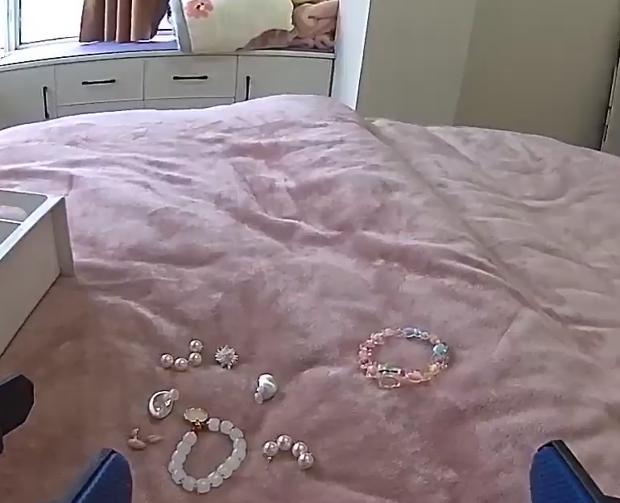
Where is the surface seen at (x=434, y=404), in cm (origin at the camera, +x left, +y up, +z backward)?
(-10.0, -12.2, -37.5)

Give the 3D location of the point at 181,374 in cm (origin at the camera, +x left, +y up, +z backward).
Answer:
(11.3, -10.5, -41.2)

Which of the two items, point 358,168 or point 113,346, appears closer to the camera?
point 113,346

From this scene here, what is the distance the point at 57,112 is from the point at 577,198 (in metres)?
1.775

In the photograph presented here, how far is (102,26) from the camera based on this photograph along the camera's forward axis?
1994 mm

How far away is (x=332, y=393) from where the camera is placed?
395 millimetres

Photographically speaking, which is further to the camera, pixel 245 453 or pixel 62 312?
pixel 62 312

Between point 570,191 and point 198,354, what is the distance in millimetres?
822

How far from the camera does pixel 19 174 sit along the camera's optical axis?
0.714 meters

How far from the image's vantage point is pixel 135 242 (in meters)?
0.574

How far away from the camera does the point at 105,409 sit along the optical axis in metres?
0.365

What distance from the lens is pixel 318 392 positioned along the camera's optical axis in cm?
39.7

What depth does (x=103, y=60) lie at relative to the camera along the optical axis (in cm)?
166.3

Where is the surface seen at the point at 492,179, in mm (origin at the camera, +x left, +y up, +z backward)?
(-341, 141, -885)

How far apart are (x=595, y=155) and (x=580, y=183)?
334 millimetres

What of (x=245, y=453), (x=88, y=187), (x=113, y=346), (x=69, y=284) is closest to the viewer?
(x=245, y=453)

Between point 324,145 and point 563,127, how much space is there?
1.632 metres

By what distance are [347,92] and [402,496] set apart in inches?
62.38

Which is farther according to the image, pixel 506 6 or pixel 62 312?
pixel 506 6

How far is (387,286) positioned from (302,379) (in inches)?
5.80

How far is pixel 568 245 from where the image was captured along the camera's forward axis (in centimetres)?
67.6

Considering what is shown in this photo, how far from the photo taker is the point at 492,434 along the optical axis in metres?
0.339

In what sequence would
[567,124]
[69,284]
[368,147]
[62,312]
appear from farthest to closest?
[567,124], [368,147], [69,284], [62,312]
